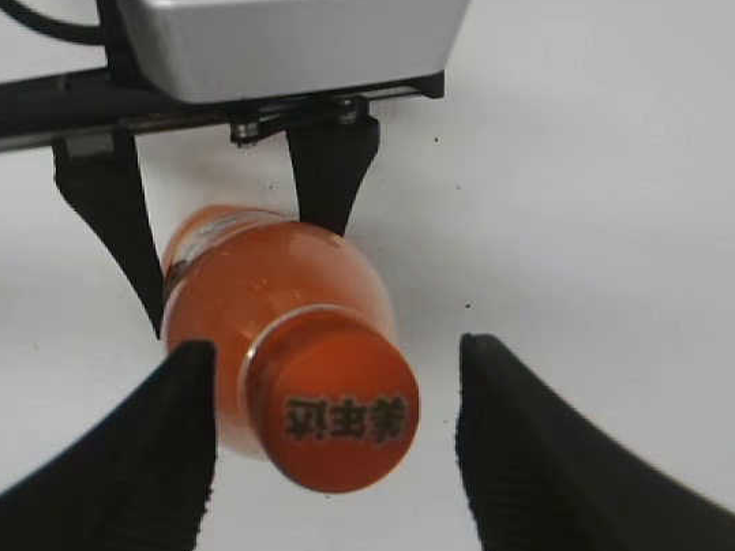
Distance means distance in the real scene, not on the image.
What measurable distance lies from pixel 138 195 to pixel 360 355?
12.6cm

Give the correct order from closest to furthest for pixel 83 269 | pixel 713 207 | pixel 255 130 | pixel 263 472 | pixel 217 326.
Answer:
pixel 217 326 → pixel 255 130 → pixel 83 269 → pixel 263 472 → pixel 713 207

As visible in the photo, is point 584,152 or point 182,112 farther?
point 584,152

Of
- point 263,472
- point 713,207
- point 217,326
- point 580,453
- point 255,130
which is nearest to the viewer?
point 580,453

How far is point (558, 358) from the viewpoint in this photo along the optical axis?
408 millimetres

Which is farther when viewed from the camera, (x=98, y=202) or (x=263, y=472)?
(x=263, y=472)

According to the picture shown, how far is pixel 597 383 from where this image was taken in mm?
417

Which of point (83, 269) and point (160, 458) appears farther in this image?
point (83, 269)

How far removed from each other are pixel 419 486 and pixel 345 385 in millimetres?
295

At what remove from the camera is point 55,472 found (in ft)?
0.258

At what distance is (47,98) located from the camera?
0.638 feet

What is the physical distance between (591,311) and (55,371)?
301mm

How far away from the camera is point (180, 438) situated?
0.314ft

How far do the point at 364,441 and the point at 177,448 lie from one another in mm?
36

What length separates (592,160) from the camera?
400mm

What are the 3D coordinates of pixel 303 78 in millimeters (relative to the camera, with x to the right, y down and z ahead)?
(-14, -43, 143)

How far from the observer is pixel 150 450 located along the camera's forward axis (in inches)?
3.31

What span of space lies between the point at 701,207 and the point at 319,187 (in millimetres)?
290

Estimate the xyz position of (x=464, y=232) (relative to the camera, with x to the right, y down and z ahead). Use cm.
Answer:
(5.5, -2.5, 38.3)

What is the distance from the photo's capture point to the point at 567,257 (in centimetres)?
40.3

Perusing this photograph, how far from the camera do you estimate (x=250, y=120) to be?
0.199 m

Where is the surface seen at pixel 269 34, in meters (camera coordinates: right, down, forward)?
(-0.020, -0.049, 0.133)

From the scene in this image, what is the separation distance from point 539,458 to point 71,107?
17.2 centimetres
